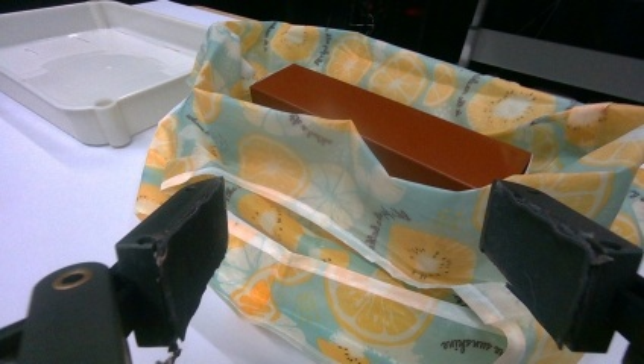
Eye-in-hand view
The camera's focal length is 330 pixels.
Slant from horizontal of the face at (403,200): 88°
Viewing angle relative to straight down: 50°
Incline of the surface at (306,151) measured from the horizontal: 78°
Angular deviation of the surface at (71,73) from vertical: 89°
